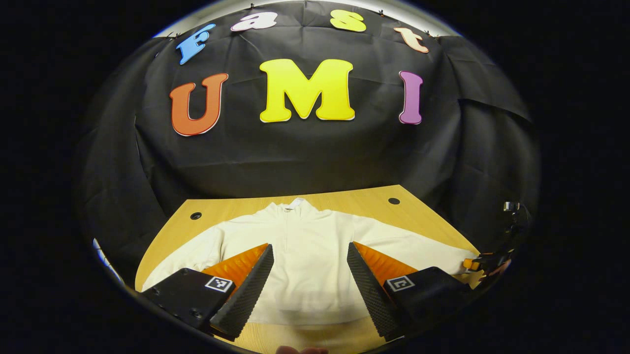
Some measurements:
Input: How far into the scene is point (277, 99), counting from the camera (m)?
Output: around 0.487m
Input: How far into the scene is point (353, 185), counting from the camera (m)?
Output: around 0.679m
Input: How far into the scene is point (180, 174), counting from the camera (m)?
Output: around 0.569m
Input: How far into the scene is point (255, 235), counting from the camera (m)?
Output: around 0.430m
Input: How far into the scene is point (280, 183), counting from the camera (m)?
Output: around 0.633m
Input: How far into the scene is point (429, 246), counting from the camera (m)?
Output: around 0.351m
